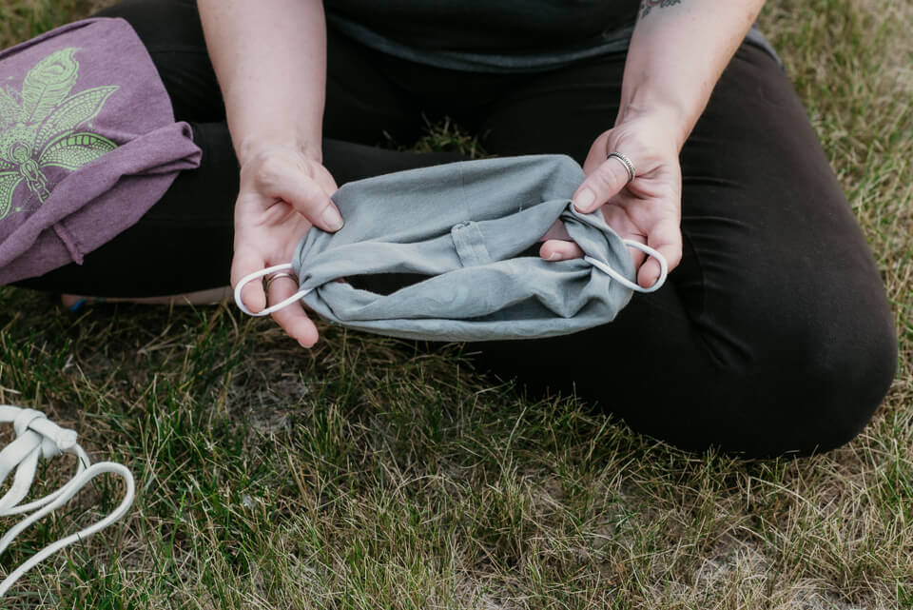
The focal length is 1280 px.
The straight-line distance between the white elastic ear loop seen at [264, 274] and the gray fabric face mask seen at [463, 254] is 16.6 cm.
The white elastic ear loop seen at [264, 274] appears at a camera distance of 106.9 cm.
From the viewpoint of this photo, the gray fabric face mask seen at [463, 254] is 107.3 cm away.
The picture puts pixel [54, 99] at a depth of 122.6 cm.
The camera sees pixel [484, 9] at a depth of 124.8 cm.
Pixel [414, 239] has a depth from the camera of 108.6 cm.
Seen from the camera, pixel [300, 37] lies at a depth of 121.2 cm.
